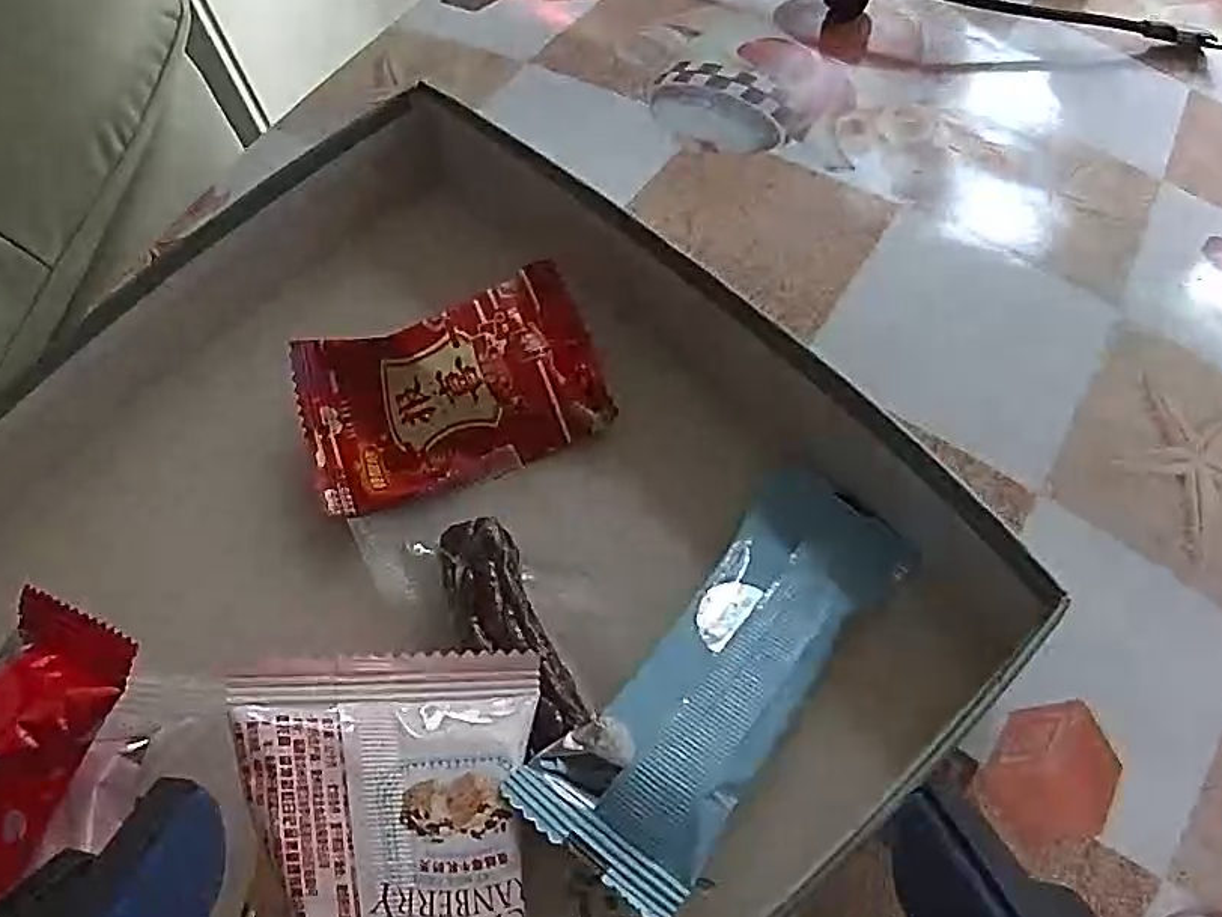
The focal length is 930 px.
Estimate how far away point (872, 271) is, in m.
0.224
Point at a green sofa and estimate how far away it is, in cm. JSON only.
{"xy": [20, 106], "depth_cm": 47.0}
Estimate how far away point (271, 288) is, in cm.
24.3
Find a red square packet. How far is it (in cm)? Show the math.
Location: (456, 395)
Opposite edges: (303, 438), (594, 344)
Span in pixels = √((594 - 303)² + (438 - 344)²) = 306 px
Physical span ≈ 7.0 cm
Depth = focal length · physical span / span in pixels = 930 · 7.0 / 306 = 21.3 cm
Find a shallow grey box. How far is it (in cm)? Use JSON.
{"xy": [741, 354], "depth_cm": 19.2}
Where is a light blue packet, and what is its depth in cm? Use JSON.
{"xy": [729, 681], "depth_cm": 16.8}
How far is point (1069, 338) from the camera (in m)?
0.207
